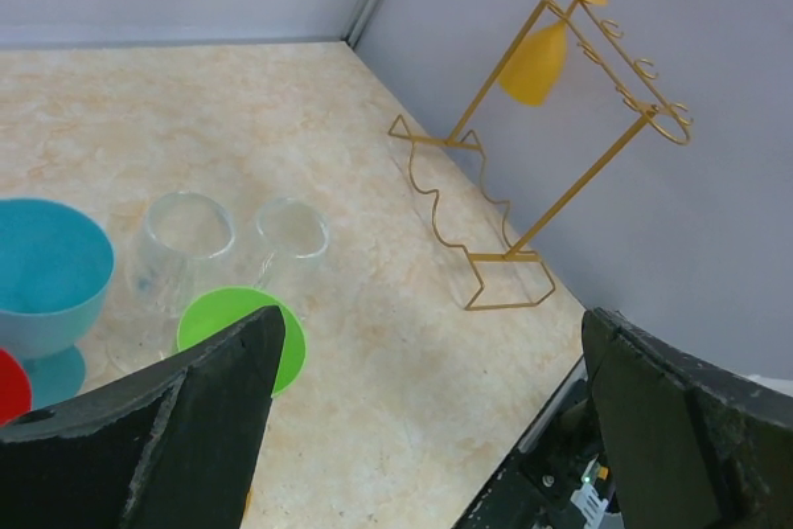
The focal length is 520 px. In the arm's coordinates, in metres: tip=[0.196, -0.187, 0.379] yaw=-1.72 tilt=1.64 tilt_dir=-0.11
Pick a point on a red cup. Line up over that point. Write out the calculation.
Red cup: pixel (13, 370)
Going straight down, the gripper lands: below the picture
Error right in the picture: about -0.139 m
Error up in the picture: about 0.049 m
Picture right, in the arm's axes = (cos(yaw), sin(yaw)) = (cos(-1.72), sin(-1.72)) = (-0.149, -0.989)
Picture up, in the arm's axes = (-sin(yaw), cos(yaw)) = (0.989, -0.149)
Move = error right * picture right + error up * picture up = -0.139 * (-0.149, -0.989) + 0.049 * (0.989, -0.149) = (0.069, 0.130) m
New position = tip + move = (0.196, -0.187) + (0.069, 0.130) = (0.265, -0.057) m
Distance to move = sqrt(0.069^2 + 0.130^2) = 0.147 m
Lined up to begin with (within 0.02 m)? 0.147 >= 0.02, so no
